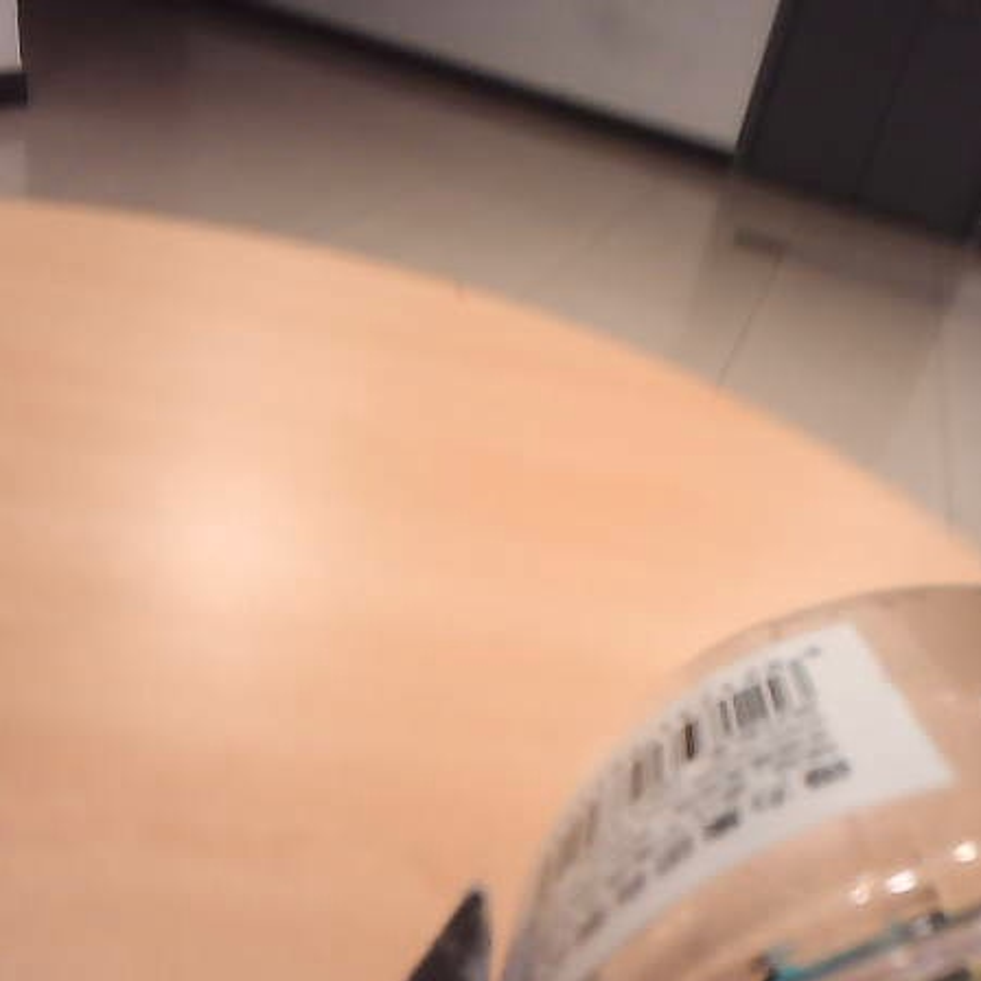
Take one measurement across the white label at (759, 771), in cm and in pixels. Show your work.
Actual size ≈ 4.0 cm
Edges: (526, 917), (894, 688)
Apparent size = √((894 − 526)² + (917 − 688)²) = 433 px
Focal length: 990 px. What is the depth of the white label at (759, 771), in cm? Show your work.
Depth = focal length × actual size ÷ apparent size = 990 × 4.0 ÷ 433 = 9.1 cm
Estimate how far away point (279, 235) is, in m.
2.60
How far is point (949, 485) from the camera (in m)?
2.21
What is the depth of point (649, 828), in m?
0.09
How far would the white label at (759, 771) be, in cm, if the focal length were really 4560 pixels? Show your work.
Depth = focal length × actual size ÷ apparent size = 4560 × 4.0 ÷ 433 = 42.1 cm
